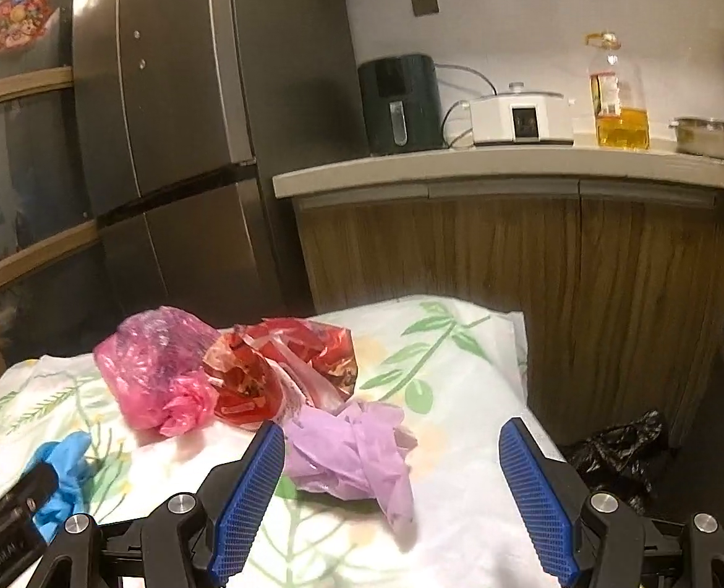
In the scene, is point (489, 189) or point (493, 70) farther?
point (493, 70)

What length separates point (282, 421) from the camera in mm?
239

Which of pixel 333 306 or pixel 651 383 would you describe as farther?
pixel 333 306

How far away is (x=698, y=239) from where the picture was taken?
517 millimetres

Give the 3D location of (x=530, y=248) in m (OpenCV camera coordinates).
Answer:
(0.322, -0.094, 0.684)

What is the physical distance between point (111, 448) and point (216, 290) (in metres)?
0.682

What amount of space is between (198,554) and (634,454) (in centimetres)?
86.1

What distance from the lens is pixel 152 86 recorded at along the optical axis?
732 millimetres

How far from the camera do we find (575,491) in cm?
7.2

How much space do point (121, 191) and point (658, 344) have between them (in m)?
1.403

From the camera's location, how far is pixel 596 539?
57 mm

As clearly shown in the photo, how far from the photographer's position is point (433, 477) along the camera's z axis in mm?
194

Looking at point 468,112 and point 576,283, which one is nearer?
point 576,283

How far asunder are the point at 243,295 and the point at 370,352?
582 millimetres

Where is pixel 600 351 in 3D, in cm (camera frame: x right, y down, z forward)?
(50.6, 11.2, 69.4)

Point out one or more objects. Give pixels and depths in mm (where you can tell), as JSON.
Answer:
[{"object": "blue glove", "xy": [62, 473]}, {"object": "black bag", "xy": [621, 455], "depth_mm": 615}, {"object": "purple glove", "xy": [355, 455], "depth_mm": 167}, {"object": "kitchen counter", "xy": [516, 167], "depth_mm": 630}, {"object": "pink bag", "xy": [157, 368], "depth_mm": 242}]

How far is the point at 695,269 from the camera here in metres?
0.539

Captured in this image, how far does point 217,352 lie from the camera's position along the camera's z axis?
24.3cm
